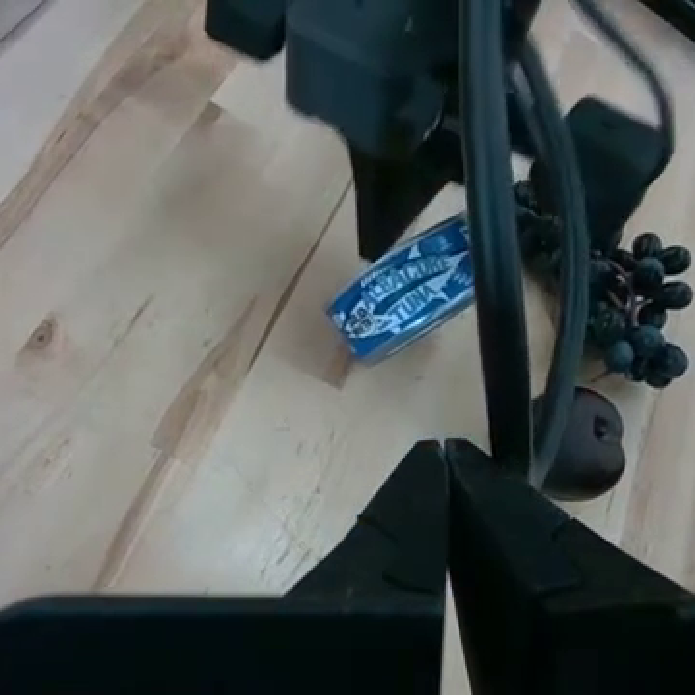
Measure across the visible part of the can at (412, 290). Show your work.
Real size: about 3.6 cm
Edges: (388, 250), (434, 326)
Apparent size = sqrt((434 - 388)^2 + (326 - 250)^2) = 89 px
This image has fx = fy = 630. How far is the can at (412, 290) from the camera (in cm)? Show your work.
Depth = focal length * real size / apparent size = 630 * 3.6 / 89 = 25.5 cm
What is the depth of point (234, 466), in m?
0.279
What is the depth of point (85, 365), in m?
0.269
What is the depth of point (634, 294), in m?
0.364
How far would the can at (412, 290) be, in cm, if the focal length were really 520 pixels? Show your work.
Depth = focal length * real size / apparent size = 520 * 3.6 / 89 = 21.0 cm
